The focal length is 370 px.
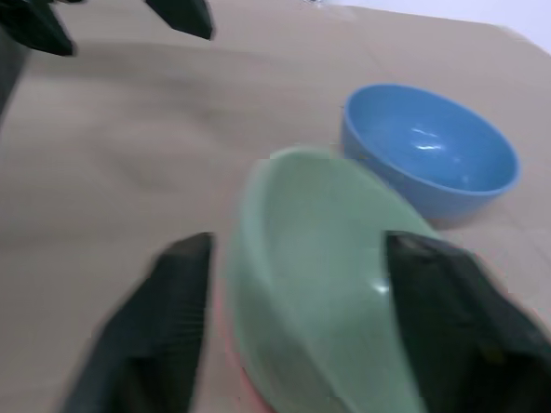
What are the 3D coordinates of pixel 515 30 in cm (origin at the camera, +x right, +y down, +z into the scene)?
(48.8, -36.0, 75.0)

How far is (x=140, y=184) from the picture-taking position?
25.5cm

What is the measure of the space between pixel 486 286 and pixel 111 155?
0.860 feet

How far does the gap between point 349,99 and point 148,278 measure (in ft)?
0.792

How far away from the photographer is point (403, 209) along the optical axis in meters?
0.202

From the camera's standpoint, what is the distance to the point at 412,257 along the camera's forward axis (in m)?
0.083

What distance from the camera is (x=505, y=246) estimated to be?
292 mm

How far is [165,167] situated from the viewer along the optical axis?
0.271m

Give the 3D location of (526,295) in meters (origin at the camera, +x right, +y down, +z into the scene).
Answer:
(0.178, 0.063, 0.263)

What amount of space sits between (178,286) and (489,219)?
1.012ft

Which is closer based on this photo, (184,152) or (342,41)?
(184,152)

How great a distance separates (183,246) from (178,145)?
21.8 centimetres

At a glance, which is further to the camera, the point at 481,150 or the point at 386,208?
the point at 481,150

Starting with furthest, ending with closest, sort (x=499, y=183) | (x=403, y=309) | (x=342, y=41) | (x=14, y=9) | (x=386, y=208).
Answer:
(x=342, y=41) → (x=499, y=183) → (x=386, y=208) → (x=14, y=9) → (x=403, y=309)

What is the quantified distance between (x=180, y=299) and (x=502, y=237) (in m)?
0.304

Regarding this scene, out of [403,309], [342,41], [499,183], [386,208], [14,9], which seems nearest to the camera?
[403,309]

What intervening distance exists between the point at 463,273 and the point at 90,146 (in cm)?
27.3

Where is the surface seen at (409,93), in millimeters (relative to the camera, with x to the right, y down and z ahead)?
(115, -97, 316)

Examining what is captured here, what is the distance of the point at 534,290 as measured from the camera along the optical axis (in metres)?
0.268

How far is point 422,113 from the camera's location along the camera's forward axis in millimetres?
322

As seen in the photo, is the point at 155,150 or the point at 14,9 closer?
the point at 14,9

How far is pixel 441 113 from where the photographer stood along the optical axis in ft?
1.051

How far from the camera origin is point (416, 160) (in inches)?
12.81
